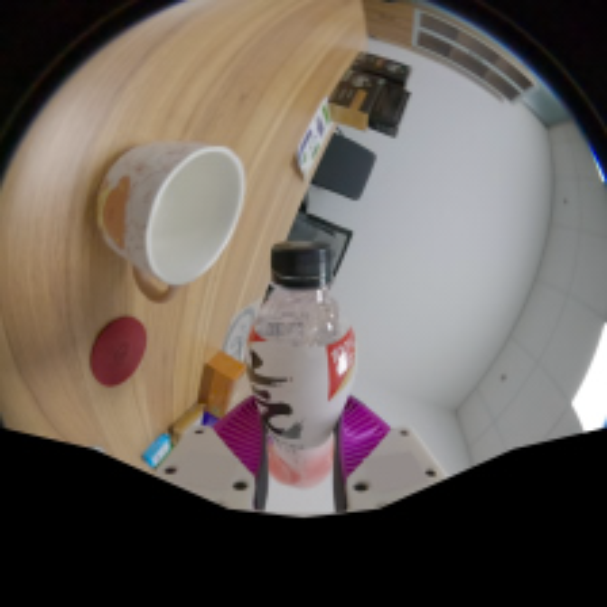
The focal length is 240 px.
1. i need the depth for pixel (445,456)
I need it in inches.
Roughly 49.4 inches.
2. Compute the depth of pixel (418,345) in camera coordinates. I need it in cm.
Estimated at 174.7 centimeters.
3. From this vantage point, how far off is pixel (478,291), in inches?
That's 59.7 inches.
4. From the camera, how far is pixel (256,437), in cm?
Looks like 9.3 centimeters.
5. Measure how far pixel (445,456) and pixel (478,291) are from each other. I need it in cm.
~133.2 centimeters
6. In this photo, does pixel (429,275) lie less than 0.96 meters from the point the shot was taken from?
no
